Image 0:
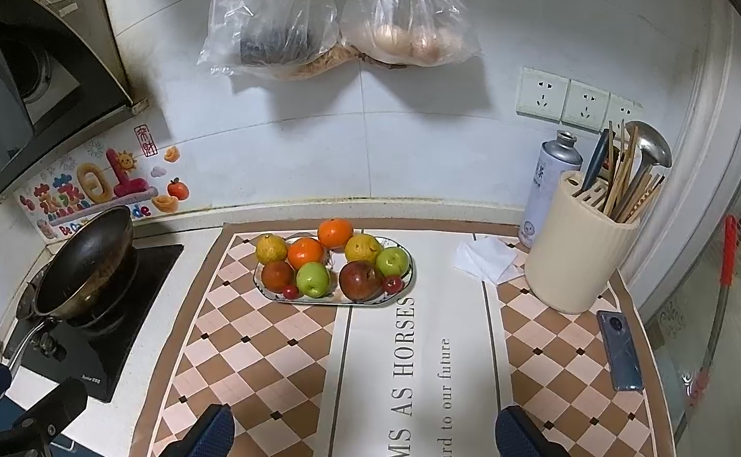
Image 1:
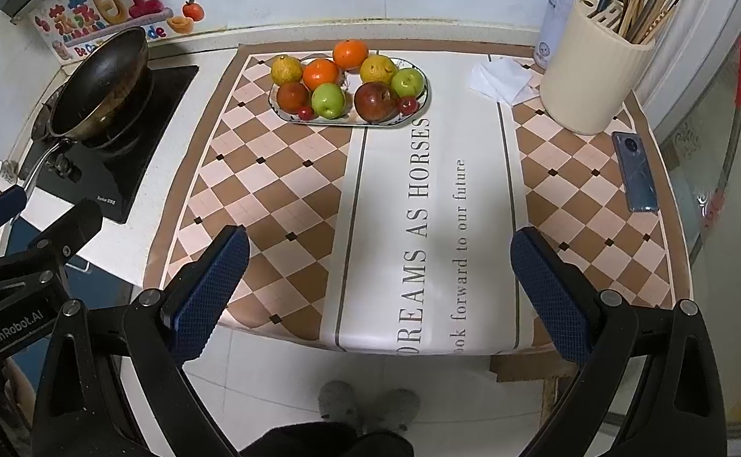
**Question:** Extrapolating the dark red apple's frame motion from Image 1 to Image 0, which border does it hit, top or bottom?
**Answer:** bottom

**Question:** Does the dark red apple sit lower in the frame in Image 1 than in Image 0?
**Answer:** no

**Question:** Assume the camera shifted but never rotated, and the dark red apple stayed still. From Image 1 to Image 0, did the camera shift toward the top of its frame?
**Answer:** yes

